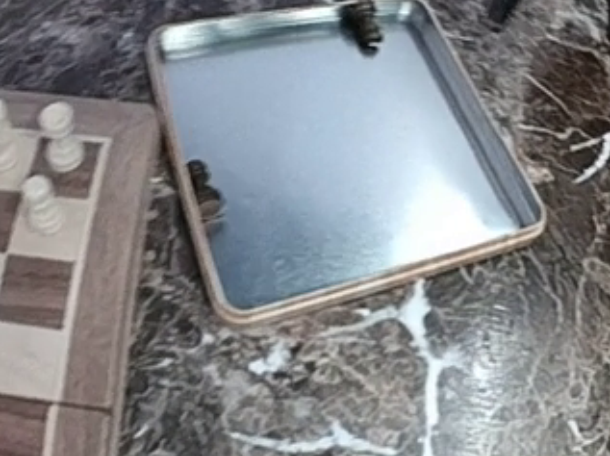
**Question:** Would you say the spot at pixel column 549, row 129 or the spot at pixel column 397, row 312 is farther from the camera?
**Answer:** The spot at pixel column 549, row 129.

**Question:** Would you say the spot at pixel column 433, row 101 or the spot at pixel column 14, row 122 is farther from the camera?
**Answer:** The spot at pixel column 433, row 101.

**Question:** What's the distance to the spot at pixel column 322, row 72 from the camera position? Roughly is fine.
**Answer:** Around 36 centimeters.

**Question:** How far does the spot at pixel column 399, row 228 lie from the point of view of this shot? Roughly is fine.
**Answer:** Around 32 centimeters.

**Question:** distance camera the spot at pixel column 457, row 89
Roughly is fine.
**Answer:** Around 36 centimeters.

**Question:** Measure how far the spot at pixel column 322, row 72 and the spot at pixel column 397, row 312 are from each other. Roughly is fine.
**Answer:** Around 14 centimeters.

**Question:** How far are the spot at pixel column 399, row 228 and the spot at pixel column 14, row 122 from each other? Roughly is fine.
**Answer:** Around 19 centimeters.

